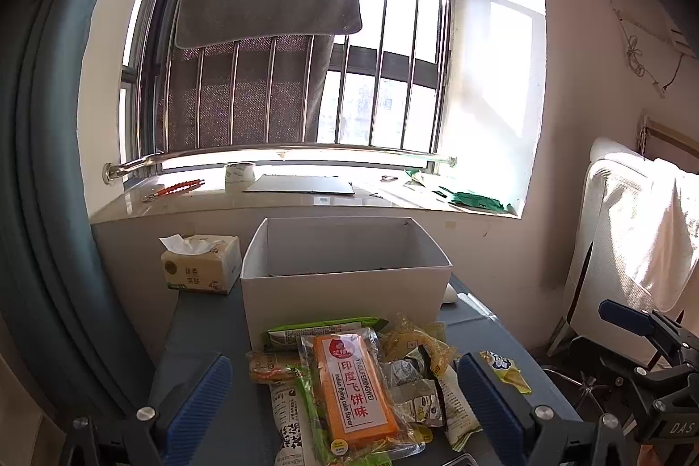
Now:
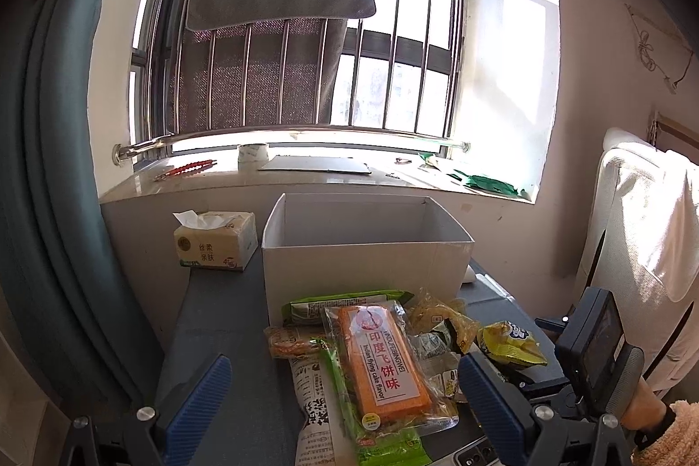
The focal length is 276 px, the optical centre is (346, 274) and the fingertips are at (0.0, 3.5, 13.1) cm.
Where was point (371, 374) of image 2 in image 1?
[341, 402]
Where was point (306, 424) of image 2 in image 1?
[281, 447]
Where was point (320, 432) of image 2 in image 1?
[293, 455]
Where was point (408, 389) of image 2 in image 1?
[376, 417]
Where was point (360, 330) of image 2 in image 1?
[333, 359]
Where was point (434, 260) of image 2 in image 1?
[412, 286]
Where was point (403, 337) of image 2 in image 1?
[375, 365]
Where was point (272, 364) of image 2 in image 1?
[253, 388]
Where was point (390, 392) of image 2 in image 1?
[358, 420]
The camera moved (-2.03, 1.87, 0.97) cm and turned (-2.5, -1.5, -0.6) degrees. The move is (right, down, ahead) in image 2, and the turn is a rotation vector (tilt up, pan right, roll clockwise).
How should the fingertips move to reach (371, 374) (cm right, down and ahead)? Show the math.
Same point in image 1: (341, 402)
Lens distortion: too large to triangulate
Estimated depth ≈ 21.5 cm
Right of the camera ≈ 2.1 cm
Down from the camera ≈ 8.1 cm
Offset = (right, down, depth) - fingertips = (2.1, 8.1, 21.5) - (0.0, 3.5, 13.1) = (2.1, 4.6, 8.4) cm
Is that point where the fingertips would close? no
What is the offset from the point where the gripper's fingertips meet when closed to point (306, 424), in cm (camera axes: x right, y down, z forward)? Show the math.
Same point in image 1: (281, 447)
Lens distortion: too large to triangulate
Estimated depth ≈ 20.5 cm
Right of the camera ≈ -3.4 cm
Down from the camera ≈ 12.6 cm
Offset = (right, down, depth) - fingertips = (-3.4, 12.6, 20.5) - (0.0, 3.5, 13.1) = (-3.4, 9.1, 7.4) cm
Is that point where the fingertips would close? no
